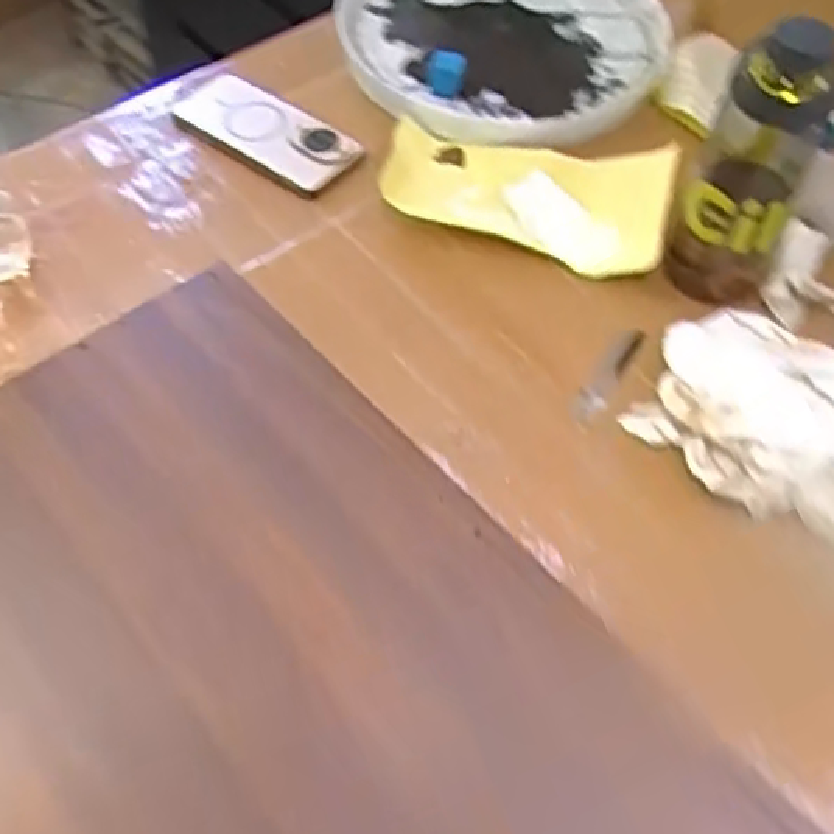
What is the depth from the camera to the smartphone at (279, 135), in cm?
83.3
